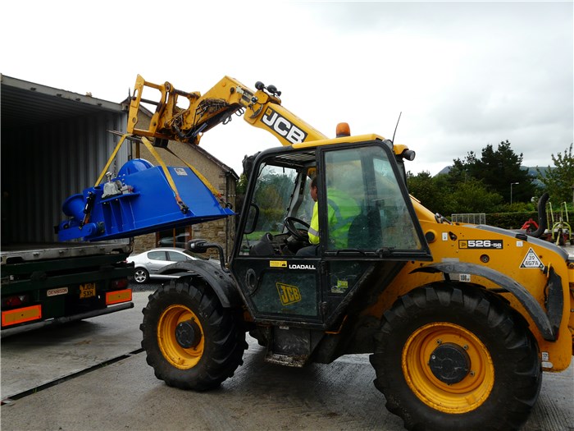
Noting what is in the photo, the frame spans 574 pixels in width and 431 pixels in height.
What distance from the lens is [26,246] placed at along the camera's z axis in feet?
24.9

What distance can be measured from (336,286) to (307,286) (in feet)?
0.90

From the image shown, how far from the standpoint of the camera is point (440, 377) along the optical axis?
3504 millimetres

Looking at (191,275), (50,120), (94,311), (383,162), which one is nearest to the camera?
(383,162)

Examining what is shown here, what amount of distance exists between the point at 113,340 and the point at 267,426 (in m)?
3.60

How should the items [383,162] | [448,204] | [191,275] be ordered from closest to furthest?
[383,162]
[191,275]
[448,204]

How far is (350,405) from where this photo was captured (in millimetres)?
4230

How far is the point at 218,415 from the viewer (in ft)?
13.2

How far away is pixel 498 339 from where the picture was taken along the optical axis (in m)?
3.29

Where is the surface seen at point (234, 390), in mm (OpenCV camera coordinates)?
(-500, 1676, 4605)

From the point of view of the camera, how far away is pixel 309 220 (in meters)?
5.04

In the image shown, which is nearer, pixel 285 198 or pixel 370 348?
pixel 370 348

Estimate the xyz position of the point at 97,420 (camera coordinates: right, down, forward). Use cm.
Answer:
(-156, 169, 396)

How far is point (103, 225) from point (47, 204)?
3.13 metres

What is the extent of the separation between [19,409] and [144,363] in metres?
1.47

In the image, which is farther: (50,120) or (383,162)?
(50,120)

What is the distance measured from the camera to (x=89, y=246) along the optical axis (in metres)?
6.89

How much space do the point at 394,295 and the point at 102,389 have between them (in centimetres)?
297

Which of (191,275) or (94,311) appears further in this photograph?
(94,311)

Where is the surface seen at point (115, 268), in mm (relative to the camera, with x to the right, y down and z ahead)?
(-2579, 788, 7203)

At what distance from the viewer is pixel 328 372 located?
5.12m

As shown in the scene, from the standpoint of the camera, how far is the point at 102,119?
7.86m

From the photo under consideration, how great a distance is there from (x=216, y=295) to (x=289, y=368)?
136 cm
